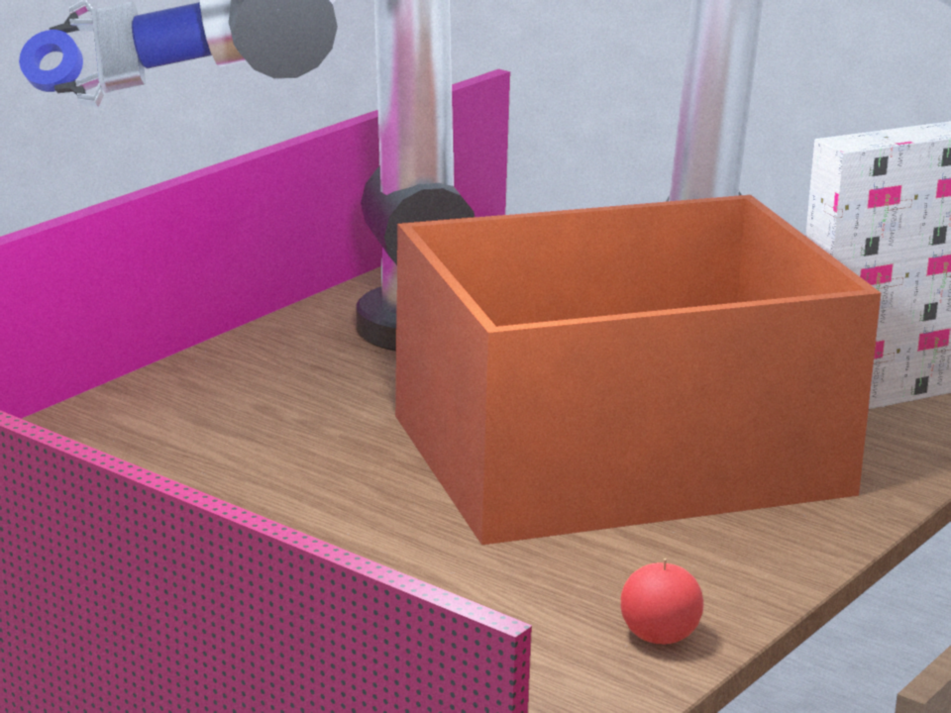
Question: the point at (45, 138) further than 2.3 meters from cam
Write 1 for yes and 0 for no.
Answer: 1

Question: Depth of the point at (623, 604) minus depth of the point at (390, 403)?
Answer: -0.46 meters.

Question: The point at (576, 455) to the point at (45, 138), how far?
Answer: 2.99 meters.

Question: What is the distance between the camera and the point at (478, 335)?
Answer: 1.95 meters.

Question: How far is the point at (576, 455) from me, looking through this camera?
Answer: 2.01 meters.

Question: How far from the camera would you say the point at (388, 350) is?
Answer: 2.44 meters.

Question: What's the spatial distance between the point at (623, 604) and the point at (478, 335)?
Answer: 0.29 meters.

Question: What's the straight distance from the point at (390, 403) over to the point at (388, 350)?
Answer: 0.15 meters.

